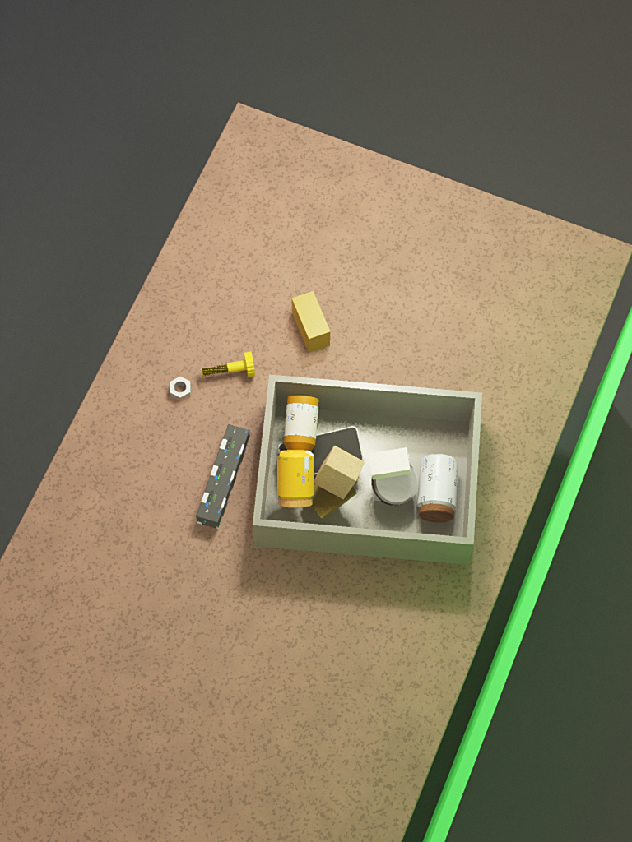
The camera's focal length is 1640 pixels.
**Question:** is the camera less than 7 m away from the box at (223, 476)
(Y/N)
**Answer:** Y

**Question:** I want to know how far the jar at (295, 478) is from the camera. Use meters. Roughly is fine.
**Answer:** 3.0 m

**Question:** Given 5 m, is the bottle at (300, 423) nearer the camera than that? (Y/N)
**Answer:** Y

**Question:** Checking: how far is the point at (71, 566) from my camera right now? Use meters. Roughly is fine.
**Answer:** 3.1 m

